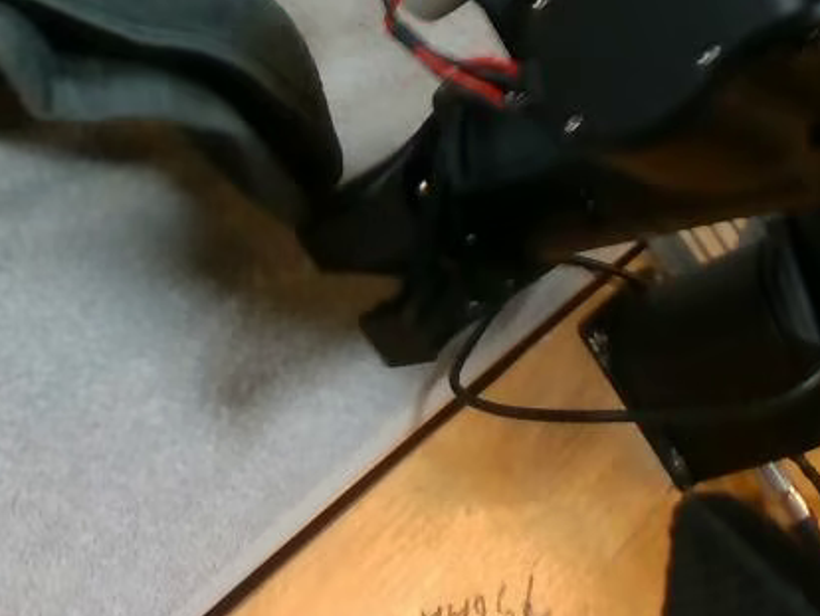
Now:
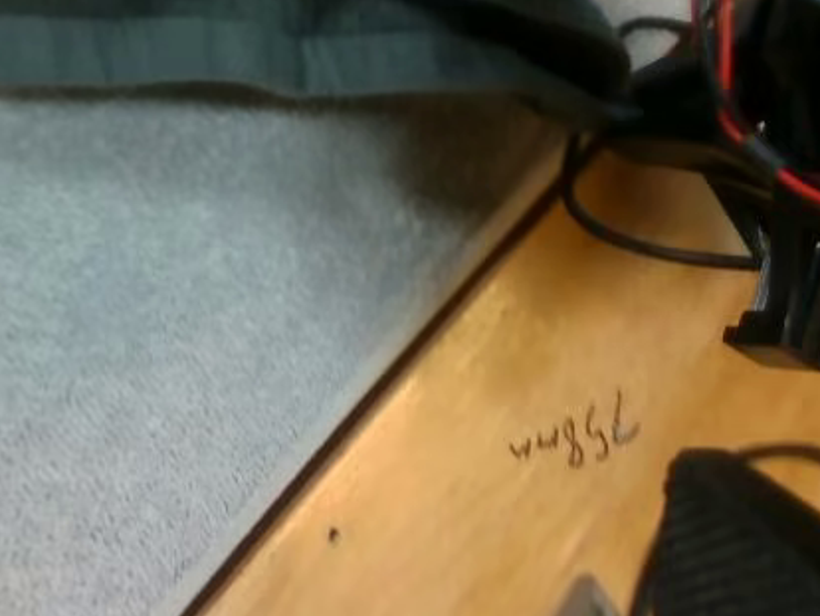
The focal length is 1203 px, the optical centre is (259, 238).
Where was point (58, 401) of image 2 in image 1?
[4, 506]
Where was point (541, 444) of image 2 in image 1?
[452, 614]
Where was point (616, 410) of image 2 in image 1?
[527, 593]
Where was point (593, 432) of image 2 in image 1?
[503, 611]
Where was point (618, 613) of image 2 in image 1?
out of view
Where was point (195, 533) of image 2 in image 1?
out of view
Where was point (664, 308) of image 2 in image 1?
[576, 507]
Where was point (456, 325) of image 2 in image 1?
[372, 494]
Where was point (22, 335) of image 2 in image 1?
out of view
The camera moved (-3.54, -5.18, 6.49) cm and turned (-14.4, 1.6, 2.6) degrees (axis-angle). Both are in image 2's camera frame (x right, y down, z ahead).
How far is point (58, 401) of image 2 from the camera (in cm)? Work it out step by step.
Match in image 1: (4, 506)
Lens distortion: small
With the camera's turn undone = (4, 506) rotated by (14.4, -1.6, -2.6) degrees = (-19, 212)
Disparity in y = 212 − 401 = -189 px
Pixels from centre = 212 − 238 = -26 px
Depth = (focal length × move down − pixels from centre × move ahead) ÷ disparity = (1203 × (-5.18) − (-26) × 6.49) ÷ (-189) = (-6231.54 − (-168.74)) ÷ (-189) = -6062.8 ÷ (-189) = 32.1 cm
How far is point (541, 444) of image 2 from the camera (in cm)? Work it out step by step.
Match in image 1: (452, 614)
Lens distortion: small
With the camera's turn undone = (452, 614) rotated by (14.4, -1.6, -2.6) degrees = (419, 292)
Disparity in y = 292 − 444 = -152 px
Pixels from centre = 292 − 238 = 54 px
Depth = (focal length × move down − pixels from centre × move ahead) ÷ disparity = (1203 × (-5.18) − 54 × 6.49) ÷ (-152) = (-6231.54 − 350.46) ÷ (-152) = -6582 ÷ (-152) = 43.3 cm
